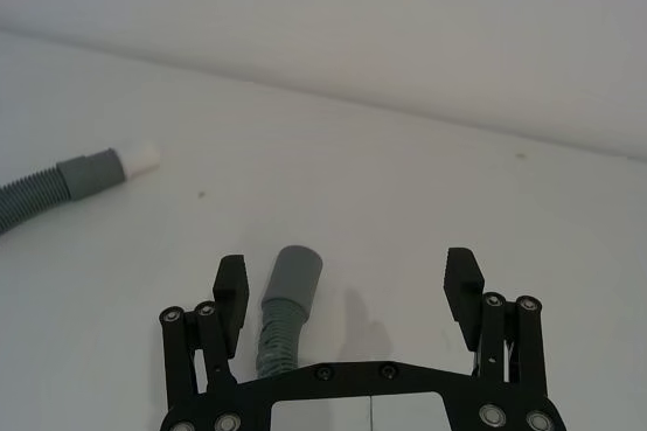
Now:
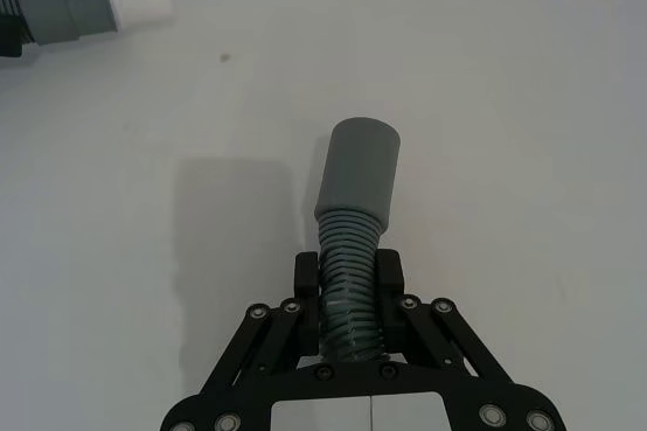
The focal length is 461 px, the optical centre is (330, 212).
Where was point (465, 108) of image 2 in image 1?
[375, 222]
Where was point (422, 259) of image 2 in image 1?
[345, 331]
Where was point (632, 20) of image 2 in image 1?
[494, 154]
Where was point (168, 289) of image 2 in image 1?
[158, 362]
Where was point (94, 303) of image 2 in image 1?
[102, 376]
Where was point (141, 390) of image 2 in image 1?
out of view
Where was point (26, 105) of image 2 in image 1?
[52, 237]
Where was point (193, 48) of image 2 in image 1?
[175, 190]
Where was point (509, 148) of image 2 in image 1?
[407, 249]
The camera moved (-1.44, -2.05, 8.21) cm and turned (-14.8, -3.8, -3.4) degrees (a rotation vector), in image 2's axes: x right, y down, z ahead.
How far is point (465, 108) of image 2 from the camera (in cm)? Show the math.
In image 1: (375, 222)
Lens distortion: small
Corrected for the turn = (375, 222) rotated by (14.8, 3.8, 3.4) degrees = (411, 104)
Disparity in x = 411 − 465 = -54 px
Pixels from centre = 411 − 330 = 81 px
Depth = (focal length × move right − pixels from centre × move ahead) / disparity = (461 × (-1.44) − 81 × 8.21) / (-54) = (-663.84 − 665.01) / (-54) = -1328.85 / (-54) = 24.6 cm
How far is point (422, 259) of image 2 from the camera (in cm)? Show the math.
In image 1: (345, 331)
Lens distortion: small
Corrected for the turn = (345, 331) rotated by (14.8, 3.8, 3.4) degrees = (371, 211)
Disparity in x = 371 − 422 = -51 px
Pixels from centre = 371 − 330 = 41 px
Depth = (focal length × move right − pixels from centre × move ahead) / disparity = (461 × (-1.44) − 41 × 8.21) / (-51) = (-663.84 − 336.61) / (-51) = -1000.45 / (-51) = 19.6 cm
